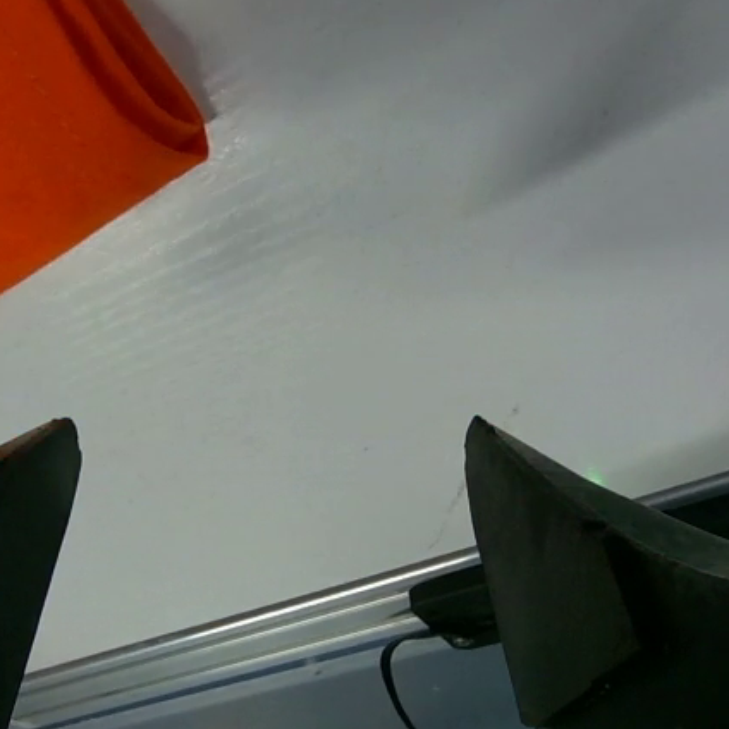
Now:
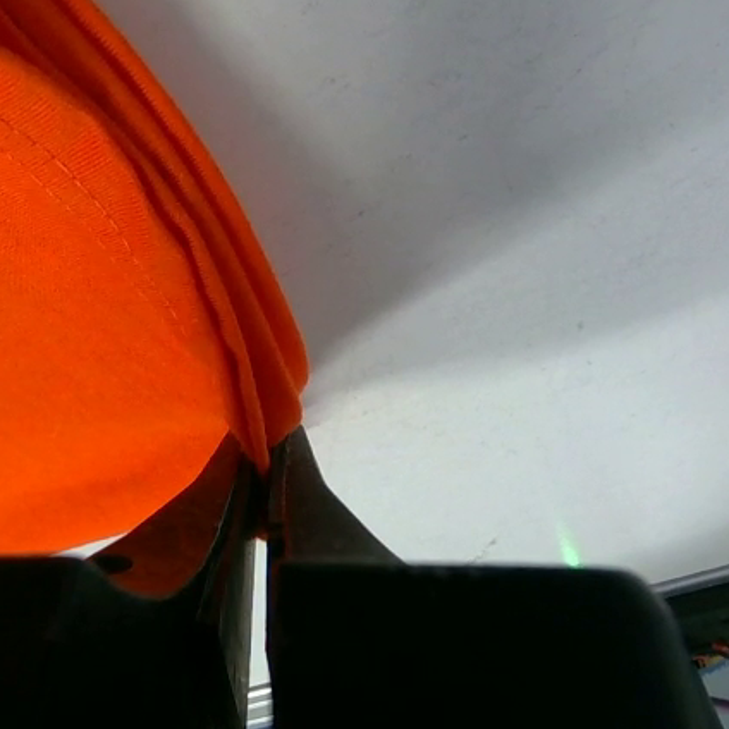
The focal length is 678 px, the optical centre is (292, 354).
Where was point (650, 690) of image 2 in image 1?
on the gripper
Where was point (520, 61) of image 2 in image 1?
out of view
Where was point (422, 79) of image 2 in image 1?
out of view
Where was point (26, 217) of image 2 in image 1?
out of view
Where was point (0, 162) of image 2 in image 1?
out of view
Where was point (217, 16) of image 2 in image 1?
out of view
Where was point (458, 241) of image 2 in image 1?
out of view
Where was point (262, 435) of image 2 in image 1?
on the gripper
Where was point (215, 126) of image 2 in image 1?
out of view
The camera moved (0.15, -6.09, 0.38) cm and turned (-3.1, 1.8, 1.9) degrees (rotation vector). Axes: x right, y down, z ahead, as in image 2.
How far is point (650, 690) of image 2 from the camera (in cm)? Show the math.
Match in image 1: it moves with the camera, so can't triangulate
Estimated depth ≈ 3.0 cm
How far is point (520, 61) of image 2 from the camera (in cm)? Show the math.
Match in image 1: out of view, so can't triangulate
Estimated depth ≈ 10.4 cm
